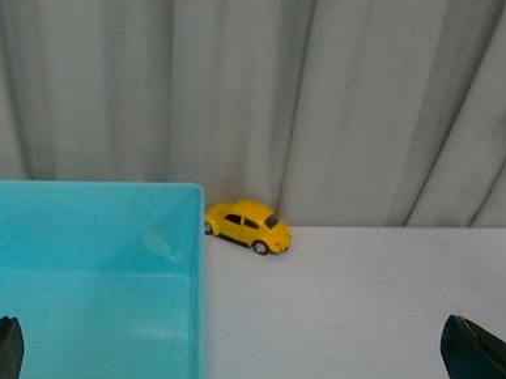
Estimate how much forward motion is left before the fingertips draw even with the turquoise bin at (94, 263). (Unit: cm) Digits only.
35.0

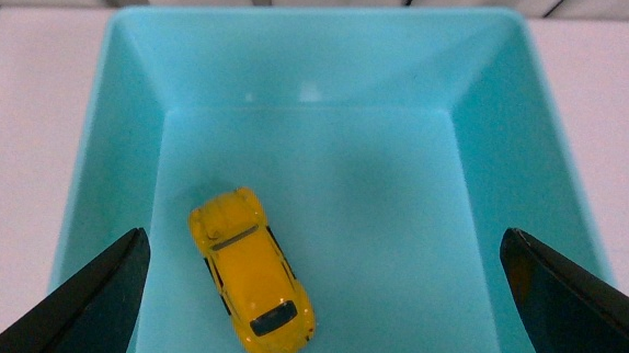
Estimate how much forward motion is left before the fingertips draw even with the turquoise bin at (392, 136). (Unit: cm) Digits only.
21.7

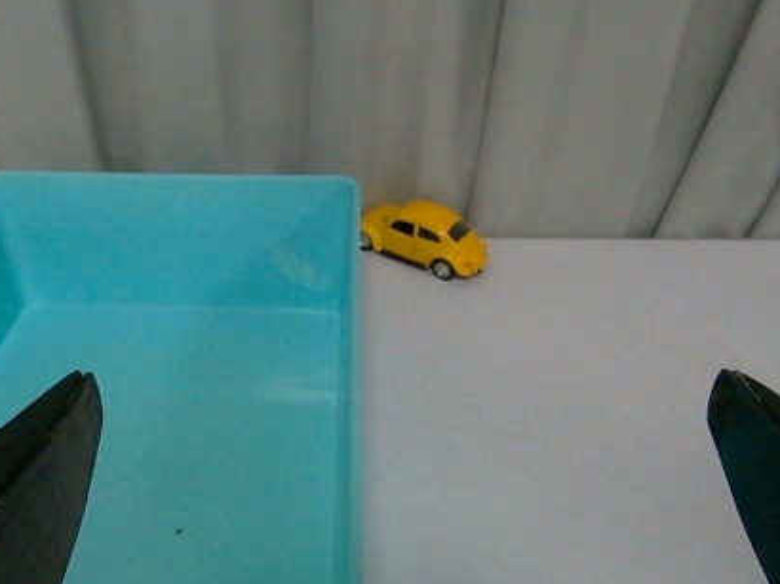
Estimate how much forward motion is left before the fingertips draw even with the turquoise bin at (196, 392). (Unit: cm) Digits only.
26.7

